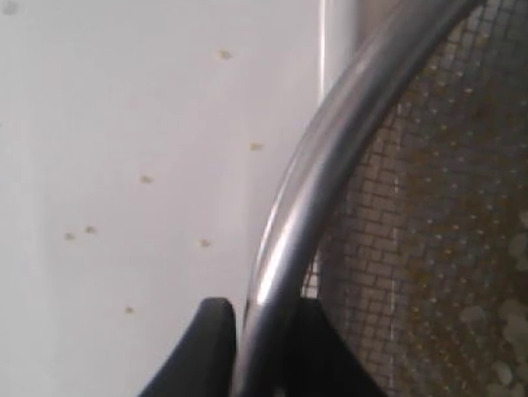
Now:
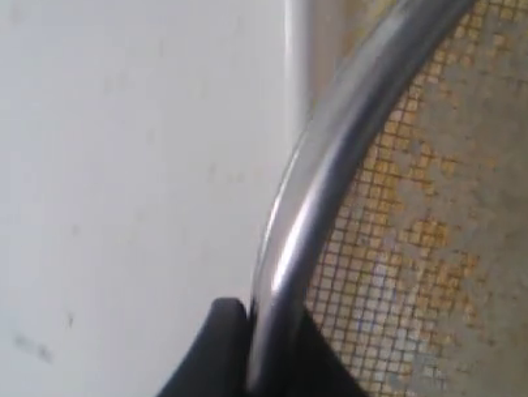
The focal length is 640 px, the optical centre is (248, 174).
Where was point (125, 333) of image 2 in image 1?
out of view
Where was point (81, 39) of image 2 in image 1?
[14, 185]
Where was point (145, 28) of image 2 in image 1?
[103, 165]
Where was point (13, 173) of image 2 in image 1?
out of view
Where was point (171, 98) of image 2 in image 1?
[144, 259]
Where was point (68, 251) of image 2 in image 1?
out of view
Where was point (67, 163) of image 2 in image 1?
[1, 352]
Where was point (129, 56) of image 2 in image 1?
[83, 205]
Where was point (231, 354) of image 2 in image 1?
on the gripper
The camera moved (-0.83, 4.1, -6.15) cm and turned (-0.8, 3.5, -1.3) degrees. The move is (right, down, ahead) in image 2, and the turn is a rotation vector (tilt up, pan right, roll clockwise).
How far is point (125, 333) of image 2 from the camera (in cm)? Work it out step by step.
In image 1: out of view, so can't triangulate
Estimated depth: about 21.9 cm
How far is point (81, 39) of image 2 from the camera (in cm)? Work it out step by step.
In image 1: (14, 185)
Lens distortion: small
With the camera's turn undone = (14, 185) rotated by (0.8, -3.5, 1.3) degrees = (-31, 170)
Shift in y = 170 - 39 = 131 px
Pixels from centre = 170 - 174 = -4 px
Depth = (focal length * move down - pixels from centre * move ahead) / shift = (640 * 4.1 - (-4) * (-6.15)) / 131 = (2624 - 24.6) / 131 = 2599.4 / 131 = 19.8 cm
